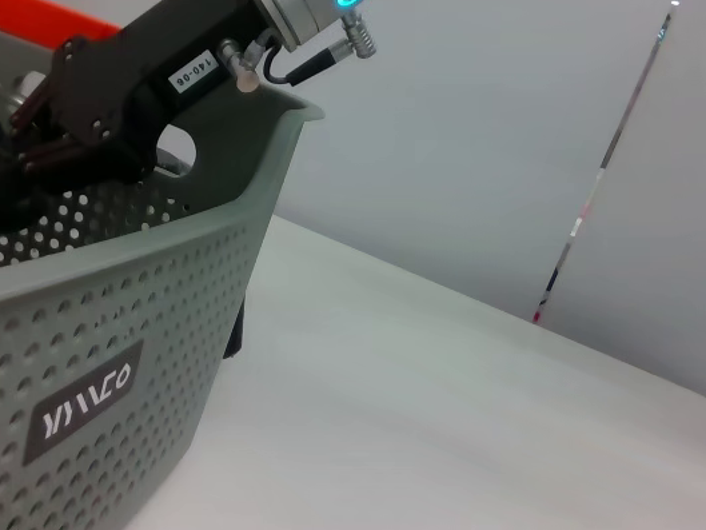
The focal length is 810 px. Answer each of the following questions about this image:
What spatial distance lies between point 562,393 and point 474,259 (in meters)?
0.247

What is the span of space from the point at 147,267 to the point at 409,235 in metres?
0.685

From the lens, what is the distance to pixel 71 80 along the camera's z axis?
36.2 centimetres

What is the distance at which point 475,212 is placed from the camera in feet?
2.956

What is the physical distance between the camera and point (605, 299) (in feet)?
2.886

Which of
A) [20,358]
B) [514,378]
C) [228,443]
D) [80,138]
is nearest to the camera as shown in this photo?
[20,358]

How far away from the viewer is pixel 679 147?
0.831 m

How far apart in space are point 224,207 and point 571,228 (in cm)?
63.9

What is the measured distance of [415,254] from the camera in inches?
36.55

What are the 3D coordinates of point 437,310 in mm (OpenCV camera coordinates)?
(81, 44, 790)

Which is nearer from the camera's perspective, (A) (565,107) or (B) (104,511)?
(B) (104,511)

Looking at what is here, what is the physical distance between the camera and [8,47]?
435mm

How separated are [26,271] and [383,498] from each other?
300 mm

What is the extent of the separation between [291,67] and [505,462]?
21.83 inches

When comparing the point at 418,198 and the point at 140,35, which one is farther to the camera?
the point at 418,198

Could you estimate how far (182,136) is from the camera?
82.0 cm

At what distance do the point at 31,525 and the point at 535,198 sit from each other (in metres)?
0.712

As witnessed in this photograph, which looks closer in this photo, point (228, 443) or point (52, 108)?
point (52, 108)

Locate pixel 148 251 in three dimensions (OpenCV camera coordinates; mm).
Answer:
(-60, -4, 236)

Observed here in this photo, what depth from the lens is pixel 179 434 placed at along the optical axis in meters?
0.375

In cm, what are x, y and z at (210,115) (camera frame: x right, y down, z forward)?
(-7.3, -7.7, 41.5)

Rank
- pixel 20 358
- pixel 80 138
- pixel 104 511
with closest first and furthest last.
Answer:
1. pixel 20 358
2. pixel 104 511
3. pixel 80 138

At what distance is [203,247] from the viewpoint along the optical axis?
29.7 centimetres
